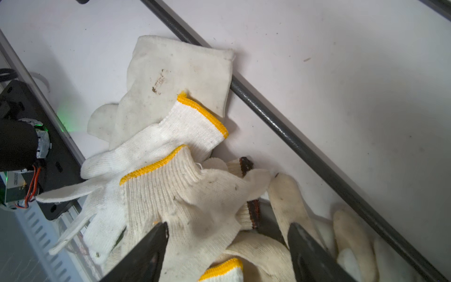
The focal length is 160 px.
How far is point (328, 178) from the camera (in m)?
0.151
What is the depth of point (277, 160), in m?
0.176
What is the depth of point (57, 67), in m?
0.237
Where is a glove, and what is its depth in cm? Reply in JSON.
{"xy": [182, 195], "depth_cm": 13.7}
